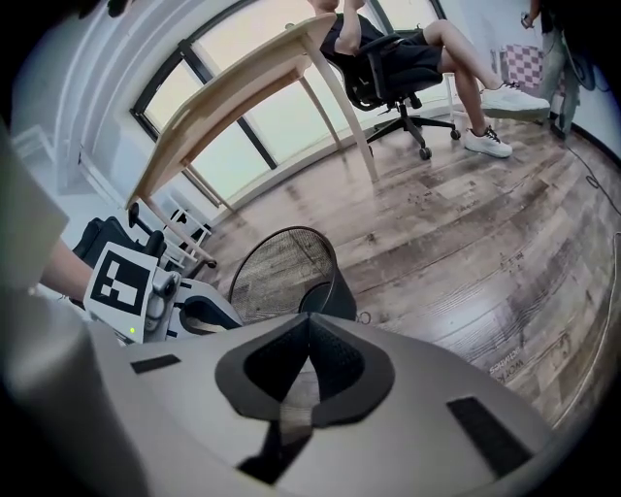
From the camera's point of view, which is nearer: the wastebasket or the surface at (248,156)?
Answer: The wastebasket.
